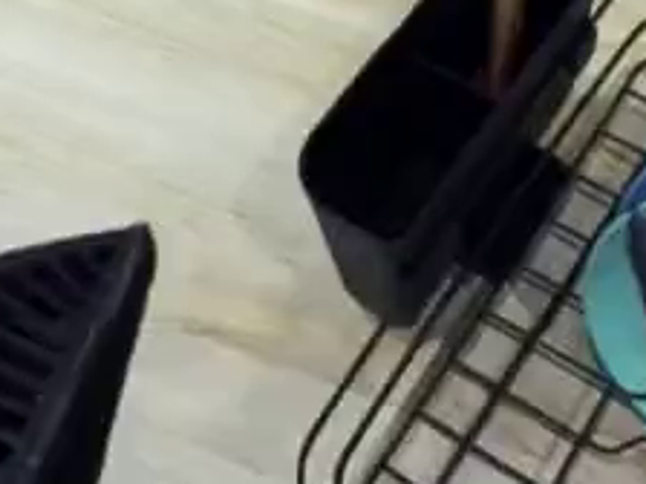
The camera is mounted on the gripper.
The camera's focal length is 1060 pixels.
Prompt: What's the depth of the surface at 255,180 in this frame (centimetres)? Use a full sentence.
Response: The camera sees the surface at 255,180 at a depth of 52.1 centimetres.

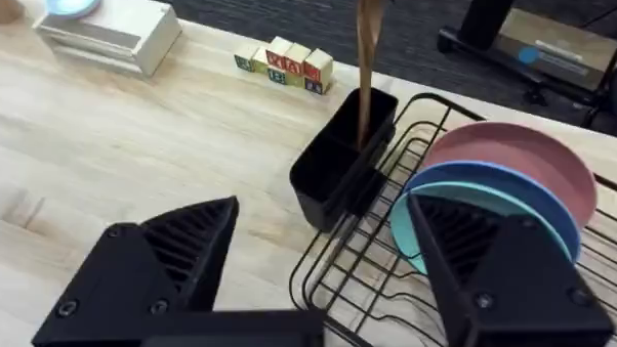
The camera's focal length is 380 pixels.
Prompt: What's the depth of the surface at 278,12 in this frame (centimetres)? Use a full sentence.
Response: The camera sees the surface at 278,12 at a depth of 199.9 centimetres.

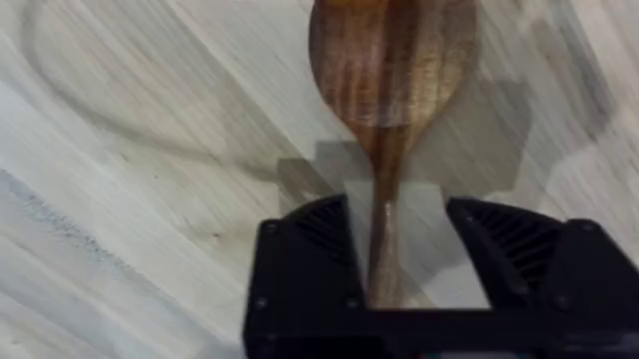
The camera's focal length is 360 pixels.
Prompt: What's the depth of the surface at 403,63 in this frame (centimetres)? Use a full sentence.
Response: The camera sees the surface at 403,63 at a depth of 15.8 centimetres.

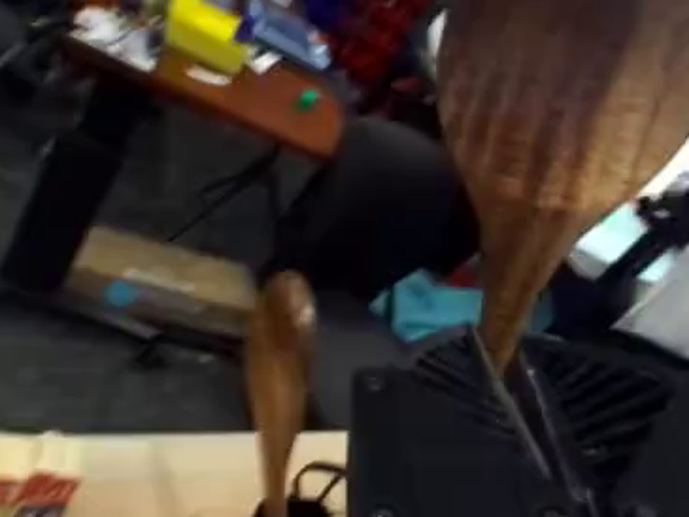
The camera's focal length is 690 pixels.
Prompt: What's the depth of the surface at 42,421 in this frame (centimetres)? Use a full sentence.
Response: The camera sees the surface at 42,421 at a depth of 157.6 centimetres.

